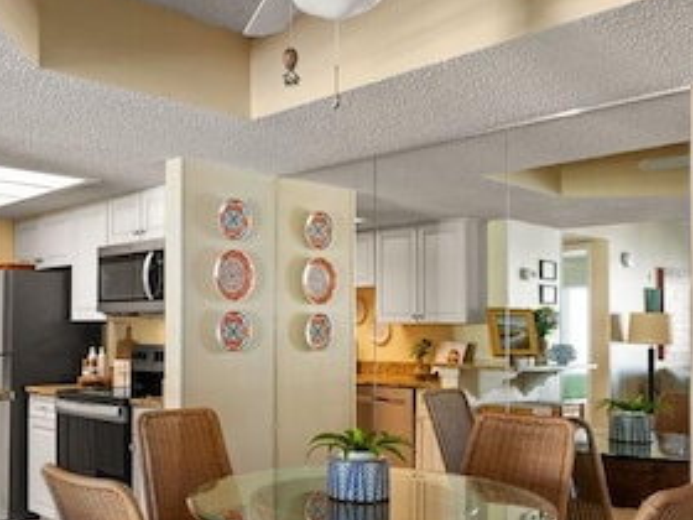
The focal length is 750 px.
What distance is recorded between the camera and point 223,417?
12.3ft

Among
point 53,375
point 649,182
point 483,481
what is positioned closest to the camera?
point 483,481

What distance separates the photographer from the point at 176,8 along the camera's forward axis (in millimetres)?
3041

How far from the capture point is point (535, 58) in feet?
8.87

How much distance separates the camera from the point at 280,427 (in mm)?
4059

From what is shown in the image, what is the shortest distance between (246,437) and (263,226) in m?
1.14

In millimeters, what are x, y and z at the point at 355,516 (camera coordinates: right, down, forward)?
(22, 728, 2070)

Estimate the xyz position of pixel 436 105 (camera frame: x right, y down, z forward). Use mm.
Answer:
(335, -595, 3164)

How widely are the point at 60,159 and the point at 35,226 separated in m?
1.94

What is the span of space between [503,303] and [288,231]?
126 cm

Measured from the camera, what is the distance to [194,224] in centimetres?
374

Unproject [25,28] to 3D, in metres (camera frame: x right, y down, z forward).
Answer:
(-1.08, -0.77, 2.51)

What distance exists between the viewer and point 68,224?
523cm

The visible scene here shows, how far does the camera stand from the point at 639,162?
11.1ft

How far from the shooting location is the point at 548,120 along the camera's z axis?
3313 mm

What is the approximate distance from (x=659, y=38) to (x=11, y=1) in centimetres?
202

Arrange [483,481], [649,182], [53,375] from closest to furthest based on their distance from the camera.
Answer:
[483,481], [649,182], [53,375]

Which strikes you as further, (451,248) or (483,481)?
(451,248)

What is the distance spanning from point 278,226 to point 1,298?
2.09 metres

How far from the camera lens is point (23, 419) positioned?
4731 mm

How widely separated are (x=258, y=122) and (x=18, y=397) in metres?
2.76

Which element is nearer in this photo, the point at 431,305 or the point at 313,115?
the point at 313,115
